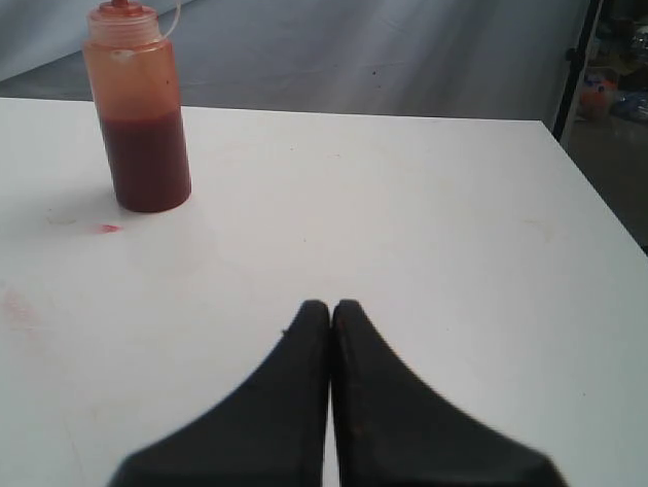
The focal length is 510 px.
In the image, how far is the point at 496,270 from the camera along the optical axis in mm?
422

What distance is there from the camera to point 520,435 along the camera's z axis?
0.302 meters

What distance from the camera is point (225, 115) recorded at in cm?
66.1

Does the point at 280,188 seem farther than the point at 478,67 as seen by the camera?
No

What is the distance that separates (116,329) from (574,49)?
1.131m

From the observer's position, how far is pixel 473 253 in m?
0.438

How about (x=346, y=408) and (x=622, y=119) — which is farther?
(x=622, y=119)

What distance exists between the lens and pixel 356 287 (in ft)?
1.304

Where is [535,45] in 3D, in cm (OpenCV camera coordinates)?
(46.3, -43.3, 110.4)

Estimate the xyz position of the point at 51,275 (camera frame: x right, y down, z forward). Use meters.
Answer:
(-0.210, 0.024, 0.396)

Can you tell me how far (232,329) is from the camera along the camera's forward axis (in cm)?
35.7

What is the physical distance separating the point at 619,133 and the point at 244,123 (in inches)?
93.11

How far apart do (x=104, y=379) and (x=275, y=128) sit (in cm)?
39.8

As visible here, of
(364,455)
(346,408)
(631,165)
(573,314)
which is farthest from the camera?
(631,165)

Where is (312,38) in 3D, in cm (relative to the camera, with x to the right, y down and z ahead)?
(-2.6, -44.7, 109.3)

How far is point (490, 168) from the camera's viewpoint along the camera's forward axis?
1.859 ft

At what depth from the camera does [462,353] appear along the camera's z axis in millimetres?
348

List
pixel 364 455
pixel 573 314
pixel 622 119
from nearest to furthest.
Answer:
pixel 364 455 < pixel 573 314 < pixel 622 119

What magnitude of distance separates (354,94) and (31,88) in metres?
0.762

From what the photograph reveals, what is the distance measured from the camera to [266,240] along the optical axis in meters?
0.443

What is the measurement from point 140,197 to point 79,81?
0.902 metres

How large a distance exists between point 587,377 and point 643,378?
3.7 cm

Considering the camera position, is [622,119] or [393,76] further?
[622,119]
